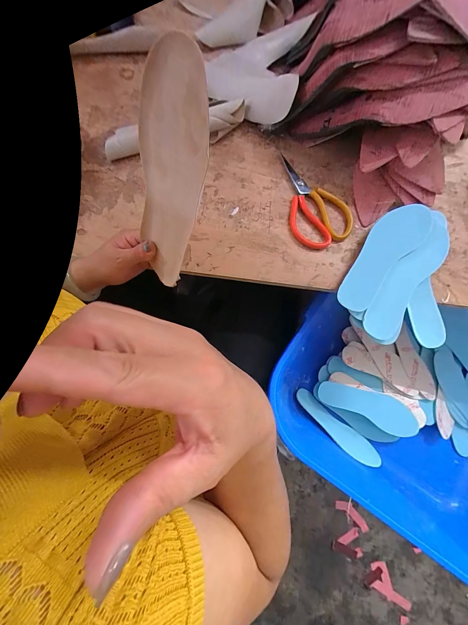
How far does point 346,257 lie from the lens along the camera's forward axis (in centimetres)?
45.0

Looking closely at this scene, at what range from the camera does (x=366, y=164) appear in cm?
43.1

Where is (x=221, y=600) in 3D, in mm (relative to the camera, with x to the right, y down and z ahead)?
(-10, 230, 214)

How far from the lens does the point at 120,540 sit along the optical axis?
0.295ft

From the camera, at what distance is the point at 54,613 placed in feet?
0.356

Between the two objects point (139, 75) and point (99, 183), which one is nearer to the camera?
point (99, 183)

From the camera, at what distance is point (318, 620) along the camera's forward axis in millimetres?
889

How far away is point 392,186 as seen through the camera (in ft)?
1.496

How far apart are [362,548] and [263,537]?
1054 millimetres

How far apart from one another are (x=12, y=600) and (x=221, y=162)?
54.5 cm

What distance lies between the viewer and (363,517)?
975 millimetres

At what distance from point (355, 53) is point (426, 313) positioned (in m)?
0.384

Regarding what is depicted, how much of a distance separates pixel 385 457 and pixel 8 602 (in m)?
0.691

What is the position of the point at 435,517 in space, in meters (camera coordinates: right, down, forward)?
(0.408, 0.415, 0.543)

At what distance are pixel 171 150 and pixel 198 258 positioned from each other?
0.200 meters

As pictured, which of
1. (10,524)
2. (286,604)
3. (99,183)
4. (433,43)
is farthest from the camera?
(286,604)

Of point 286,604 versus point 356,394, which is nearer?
point 356,394

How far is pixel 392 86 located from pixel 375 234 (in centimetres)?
20.1

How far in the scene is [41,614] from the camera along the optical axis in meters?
0.107

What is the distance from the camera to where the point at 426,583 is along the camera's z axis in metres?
0.931

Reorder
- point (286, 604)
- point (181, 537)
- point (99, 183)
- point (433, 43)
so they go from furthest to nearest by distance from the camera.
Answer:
point (286, 604) → point (99, 183) → point (433, 43) → point (181, 537)

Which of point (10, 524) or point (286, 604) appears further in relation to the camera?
point (286, 604)

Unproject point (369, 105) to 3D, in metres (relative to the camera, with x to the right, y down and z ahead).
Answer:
(0.200, -0.306, 0.396)
